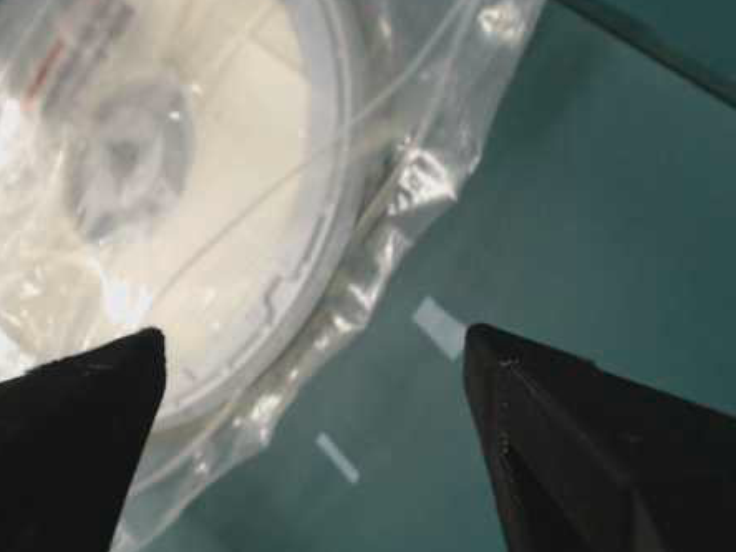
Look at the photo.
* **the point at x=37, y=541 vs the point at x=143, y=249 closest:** point at x=37, y=541
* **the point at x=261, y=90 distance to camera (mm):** 312
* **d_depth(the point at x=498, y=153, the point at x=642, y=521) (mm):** 188
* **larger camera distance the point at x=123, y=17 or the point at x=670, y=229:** point at x=123, y=17
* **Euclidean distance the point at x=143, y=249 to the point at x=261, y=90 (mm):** 61
